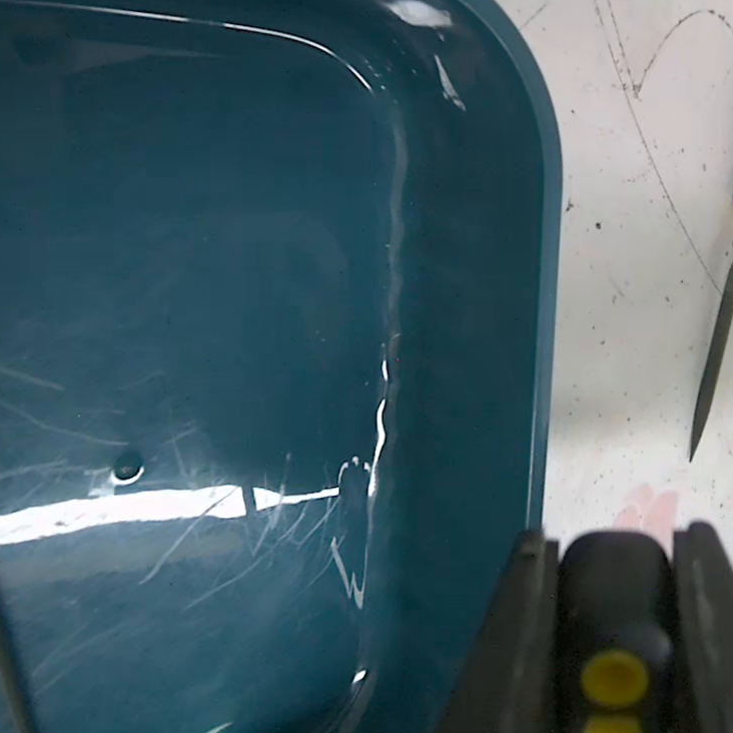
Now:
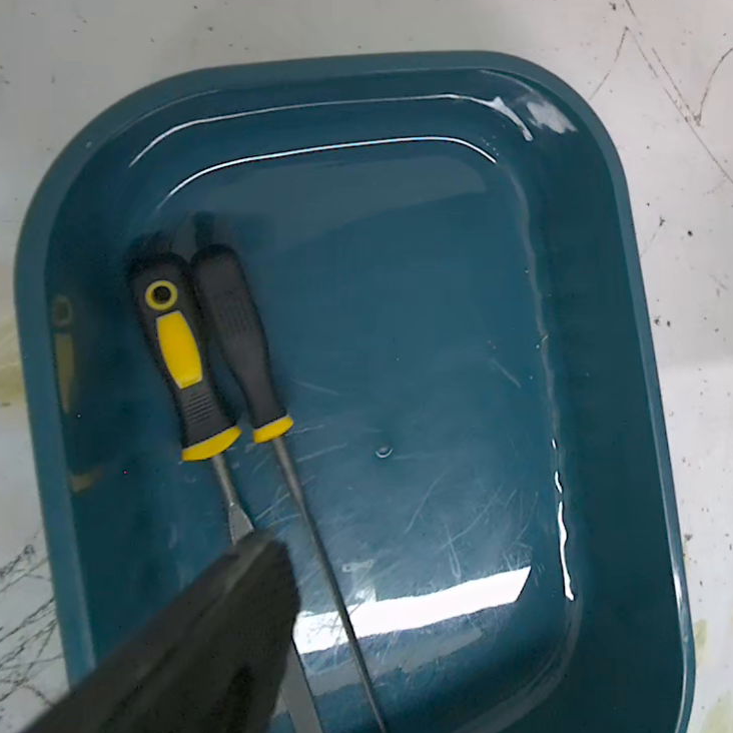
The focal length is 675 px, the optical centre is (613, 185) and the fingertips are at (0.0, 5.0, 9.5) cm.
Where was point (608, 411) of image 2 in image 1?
[467, 445]
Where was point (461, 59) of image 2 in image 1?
out of view
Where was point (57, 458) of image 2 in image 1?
out of view
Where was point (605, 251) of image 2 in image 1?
[511, 250]
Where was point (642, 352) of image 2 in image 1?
[535, 386]
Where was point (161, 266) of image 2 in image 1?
out of view
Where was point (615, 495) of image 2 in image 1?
[452, 556]
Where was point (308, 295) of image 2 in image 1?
[29, 235]
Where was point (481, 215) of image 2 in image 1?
[337, 160]
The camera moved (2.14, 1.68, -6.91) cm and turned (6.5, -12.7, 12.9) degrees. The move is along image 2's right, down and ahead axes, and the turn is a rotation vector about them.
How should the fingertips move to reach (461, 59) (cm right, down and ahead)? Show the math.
Same point in image 1: out of view, so can't triangulate
Depth ≈ 20.8 cm
Right of the camera ≈ -4.7 cm
Down from the camera ≈ -3.6 cm
Offset = (right, down, depth) − fingertips = (-4.7, -3.6, 20.8) − (0.0, 5.0, 9.5) = (-4.7, -8.6, 11.3) cm
Is that point where the fingertips would close? no
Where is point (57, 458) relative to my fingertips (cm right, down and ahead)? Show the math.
Same point in image 1: out of view, so can't triangulate
Depth ≈ 15.6 cm
Right of the camera ≈ -12.9 cm
Down from the camera ≈ 5.9 cm
Offset = (right, down, depth) − fingertips = (-12.9, 5.9, 15.6) − (0.0, 5.0, 9.5) = (-12.9, 0.9, 6.1) cm
Is that point where the fingertips would close? no
